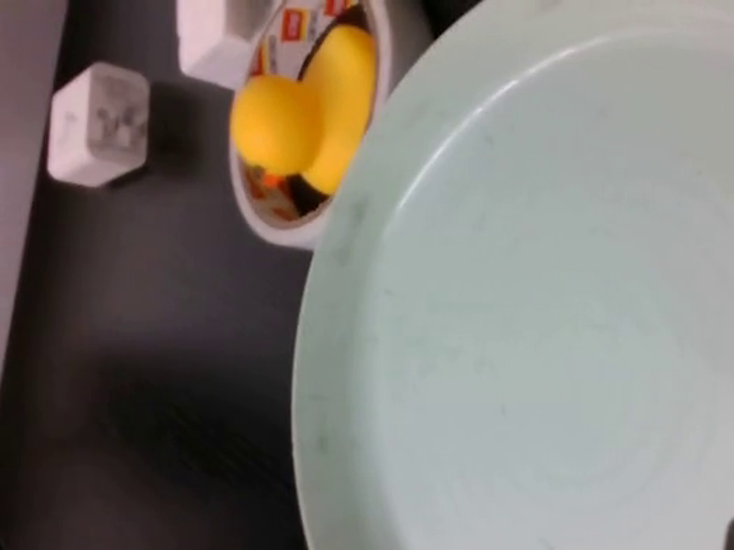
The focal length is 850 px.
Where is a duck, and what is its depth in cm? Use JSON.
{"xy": [300, 105], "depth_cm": 26.7}
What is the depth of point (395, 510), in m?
0.26
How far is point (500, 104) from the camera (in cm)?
24.5
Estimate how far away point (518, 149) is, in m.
0.24
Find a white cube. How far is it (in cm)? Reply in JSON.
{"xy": [100, 119], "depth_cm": 40.3}
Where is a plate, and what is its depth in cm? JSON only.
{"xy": [603, 336], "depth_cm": 21.6}
